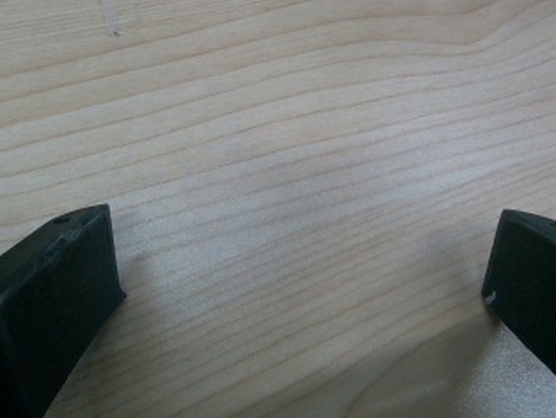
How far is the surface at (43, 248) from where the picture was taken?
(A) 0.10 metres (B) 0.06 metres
(B) 0.06 metres
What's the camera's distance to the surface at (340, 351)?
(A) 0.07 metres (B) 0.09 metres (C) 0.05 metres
(B) 0.09 metres
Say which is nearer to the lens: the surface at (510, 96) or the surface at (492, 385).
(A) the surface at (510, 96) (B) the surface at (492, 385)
(B) the surface at (492, 385)
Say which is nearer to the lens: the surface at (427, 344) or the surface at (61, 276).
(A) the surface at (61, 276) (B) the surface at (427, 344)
(A) the surface at (61, 276)
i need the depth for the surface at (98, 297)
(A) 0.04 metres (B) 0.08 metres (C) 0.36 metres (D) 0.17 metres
(B) 0.08 metres
